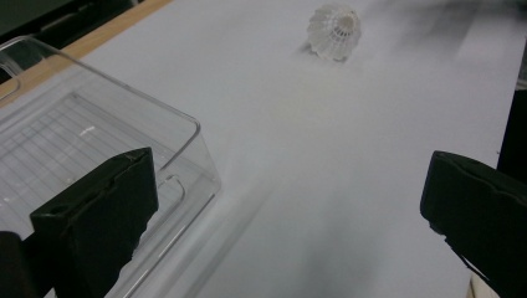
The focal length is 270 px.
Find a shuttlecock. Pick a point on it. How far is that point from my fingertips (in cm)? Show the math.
Where the fingertips would meet: at (286, 167), depth: about 11.4 cm
Shuttlecock: at (333, 29), depth: about 32.2 cm
Forward = object depth - fingertip depth = 32.2 - 11.4 = 20.8 cm
Right of the fingertips: about 7.4 cm
Down from the fingertips: about -15.2 cm
Total distance = sqrt(forward^2 + right^2 + down^2) = sqrt(20.8^2 + 7.4^2 + (-15.2)^2) = 26.8 cm
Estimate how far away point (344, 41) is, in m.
0.326
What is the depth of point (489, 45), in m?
0.325
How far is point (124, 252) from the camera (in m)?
0.073
